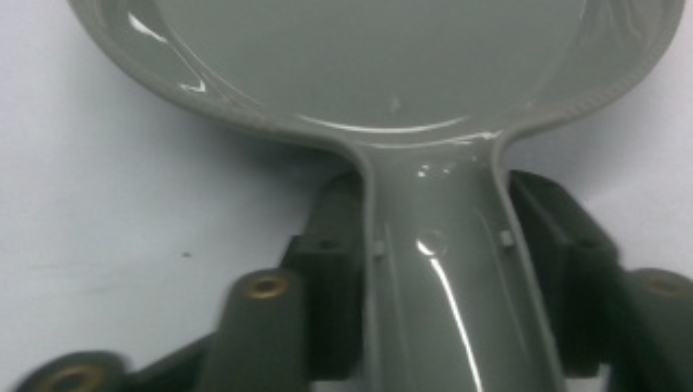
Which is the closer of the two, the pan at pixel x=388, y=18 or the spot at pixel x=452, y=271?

The spot at pixel x=452, y=271.

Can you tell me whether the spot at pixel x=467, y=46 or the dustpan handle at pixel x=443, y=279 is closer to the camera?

The dustpan handle at pixel x=443, y=279.

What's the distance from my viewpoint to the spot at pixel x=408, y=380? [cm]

7.6 cm.

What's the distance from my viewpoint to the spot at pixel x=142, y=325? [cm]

11.3 cm.

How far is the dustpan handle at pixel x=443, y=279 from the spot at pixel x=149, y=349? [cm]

6.8 cm.

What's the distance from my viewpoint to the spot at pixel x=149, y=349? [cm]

11.0 cm.

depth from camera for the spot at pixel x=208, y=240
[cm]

12.1 cm.

